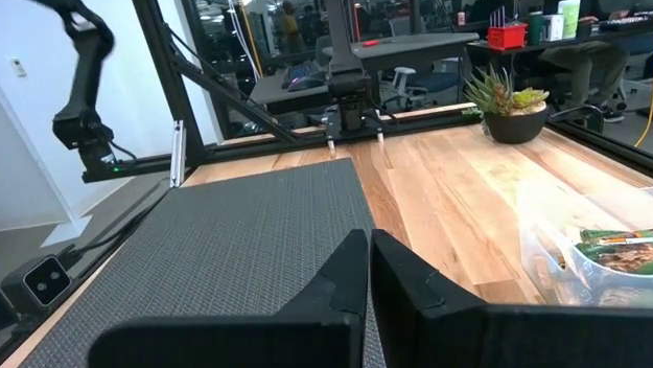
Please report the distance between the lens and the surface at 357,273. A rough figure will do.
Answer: 7 centimeters
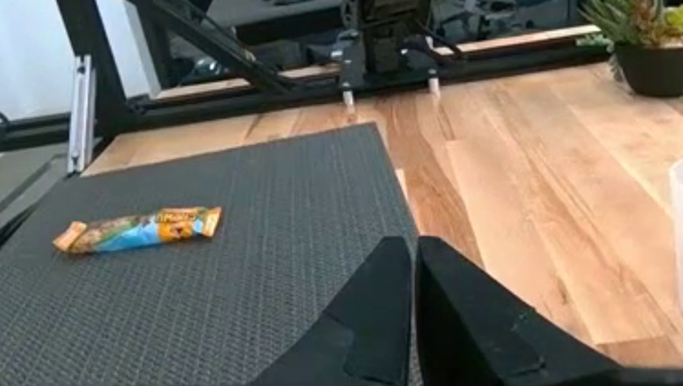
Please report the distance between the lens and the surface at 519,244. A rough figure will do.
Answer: 41 centimeters
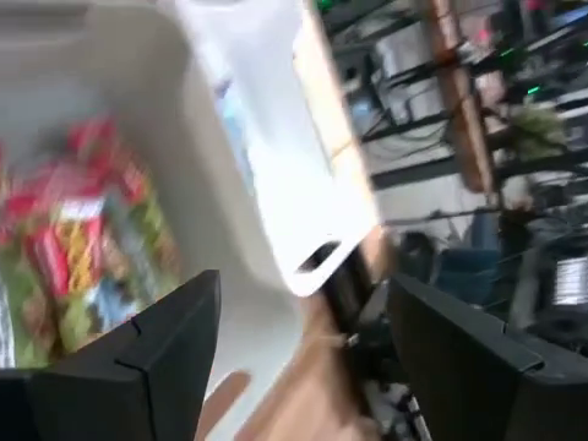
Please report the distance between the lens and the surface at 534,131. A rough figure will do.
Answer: 134 centimeters
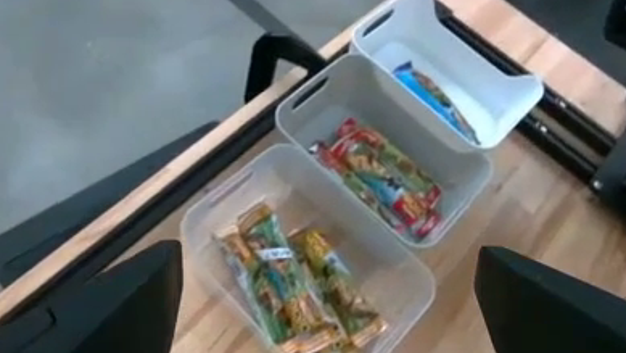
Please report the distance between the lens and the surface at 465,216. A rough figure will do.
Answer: 60 centimeters
